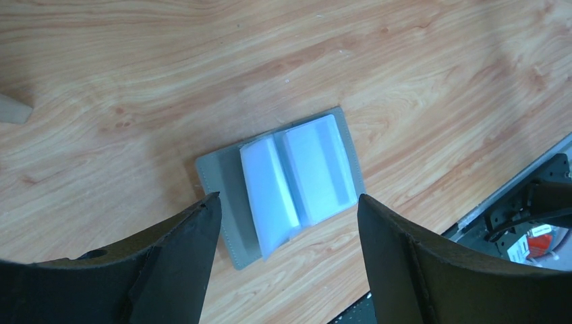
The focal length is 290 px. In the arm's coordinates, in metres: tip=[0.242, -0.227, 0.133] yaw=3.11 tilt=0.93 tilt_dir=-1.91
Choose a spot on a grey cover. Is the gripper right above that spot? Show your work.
Grey cover: pixel (219, 165)
Spot straight below the gripper: (241, 182)
Gap right in the picture ≈ -0.018 m
Gap up in the picture ≈ 0.013 m
Picture right, in the arm's axes = (cos(yaw), sin(yaw)) = (cos(3.11), sin(3.11)) = (-1.000, 0.032)
Picture up, in the arm's axes = (-sin(yaw), cos(yaw)) = (-0.032, -1.000)
Move = gap right × picture right + gap up × picture up = -0.018 × (-1.000, 0.032) + 0.013 × (-0.032, -1.000) = (0.018, -0.014) m
New position = tip + move = (0.242, -0.227) + (0.018, -0.014) = (0.260, -0.241) m
Distance to move = √(0.018² + (-0.014)²) = 0.023 m
Lined up (within 0.02 m)? 0.023 ≥ 0.02, so no
